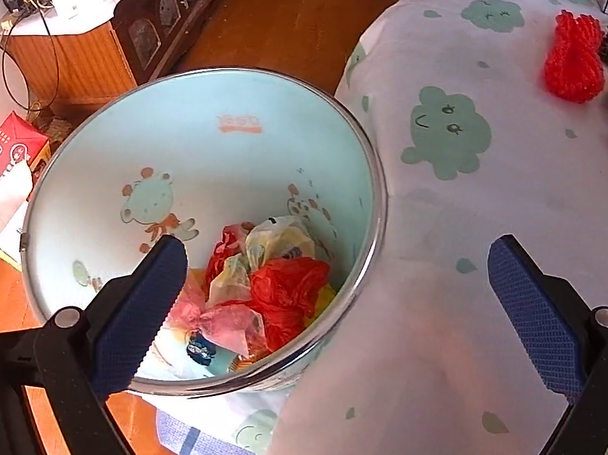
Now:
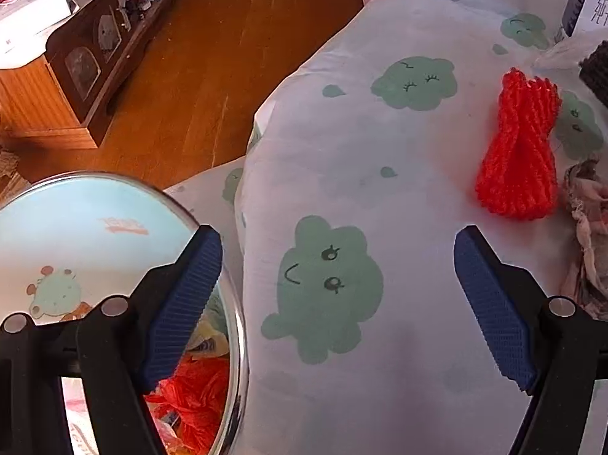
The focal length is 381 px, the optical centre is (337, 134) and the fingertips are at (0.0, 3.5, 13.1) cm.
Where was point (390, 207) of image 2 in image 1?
[487, 85]
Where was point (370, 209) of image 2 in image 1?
[473, 85]
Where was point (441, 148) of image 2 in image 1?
[517, 56]
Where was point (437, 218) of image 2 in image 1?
[521, 96]
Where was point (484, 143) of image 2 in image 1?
[548, 57]
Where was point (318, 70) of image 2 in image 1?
[416, 1]
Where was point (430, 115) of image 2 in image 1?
[507, 36]
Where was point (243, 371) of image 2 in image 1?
[386, 194]
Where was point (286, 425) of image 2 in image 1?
[430, 229]
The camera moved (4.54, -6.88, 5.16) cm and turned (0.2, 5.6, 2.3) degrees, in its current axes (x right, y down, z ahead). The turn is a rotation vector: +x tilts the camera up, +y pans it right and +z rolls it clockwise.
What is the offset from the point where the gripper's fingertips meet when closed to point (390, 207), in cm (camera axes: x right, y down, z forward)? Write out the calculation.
Same point in image 1: (487, 85)
Lens distortion: small
Without the rotation = (487, 85) rotated by (-0.2, -5.6, -2.3) degrees = (443, 83)
Shift in y = 83 - 207 = -124 px
Pixels from centre = 83 - 134 = -51 px
Depth = (focal length * move down - pixels from centre * move ahead) / shift = (381 * (-6.88) - (-51) * 5.16) / (-124) = (-2621.28 - (-263.16)) / (-124) = -2358.12 / (-124) = 19.0 cm
Right of the camera = (x - centre x) * depth / focal length = (390 - 337) * 19.0 / 381 = 2.6 cm
Down from the camera = (y - centre y) * depth / focal length = (207 - 134) * 19.0 / 381 = 3.6 cm
Offset = (right, down, depth) - fingertips = (2.6, 3.6, 19.0) - (0.0, 3.5, 13.1) = (2.6, 0.1, 5.9) cm
Would the fingertips close on that exact spot? no
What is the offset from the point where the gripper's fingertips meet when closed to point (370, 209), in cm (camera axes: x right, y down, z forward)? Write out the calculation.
Same point in image 1: (473, 85)
Lens distortion: small
Without the rotation = (473, 85) rotated by (-0.2, -5.6, -2.3) degrees = (430, 83)
Shift in y = 83 - 209 = -126 px
Pixels from centre = 83 - 134 = -51 px
Depth = (focal length * move down - pixels from centre * move ahead) / shift = (381 * (-6.88) - (-51) * 5.16) / (-126) = (-2621.28 - (-263.16)) / (-126) = -2358.12 / (-126) = 18.7 cm
Right of the camera = (x - centre x) * depth / focal length = (370 - 337) * 18.7 / 381 = 1.6 cm
Down from the camera = (y - centre y) * depth / focal length = (209 - 134) * 18.7 / 381 = 3.7 cm
Offset = (right, down, depth) - fingertips = (1.6, 3.7, 18.7) - (0.0, 3.5, 13.1) = (1.6, 0.2, 5.6) cm
Would the fingertips close on that exact spot? no
